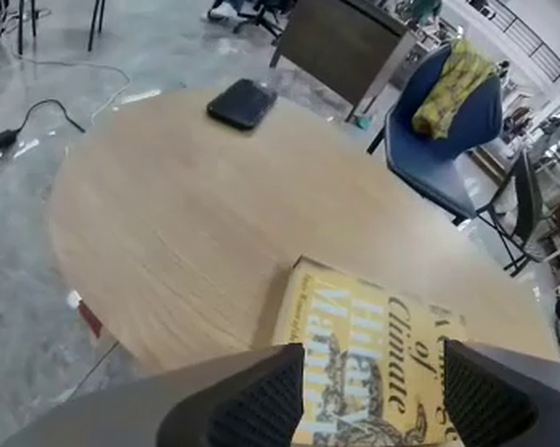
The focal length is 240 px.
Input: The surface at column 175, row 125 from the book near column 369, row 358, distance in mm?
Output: 366 mm.
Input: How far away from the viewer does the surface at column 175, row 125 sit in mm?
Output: 336 mm.
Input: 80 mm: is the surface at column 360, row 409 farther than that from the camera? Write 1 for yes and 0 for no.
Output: 1
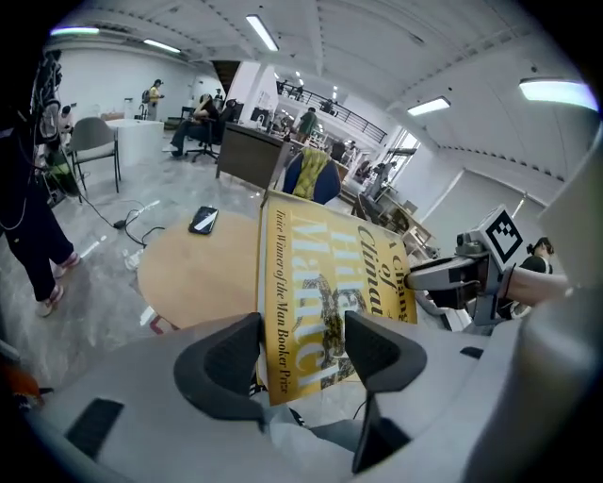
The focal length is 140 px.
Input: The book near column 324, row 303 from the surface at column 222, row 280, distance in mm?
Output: 353 mm.
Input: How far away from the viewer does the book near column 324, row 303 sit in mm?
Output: 97 mm.
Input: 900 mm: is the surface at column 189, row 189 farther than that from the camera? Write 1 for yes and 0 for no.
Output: 1
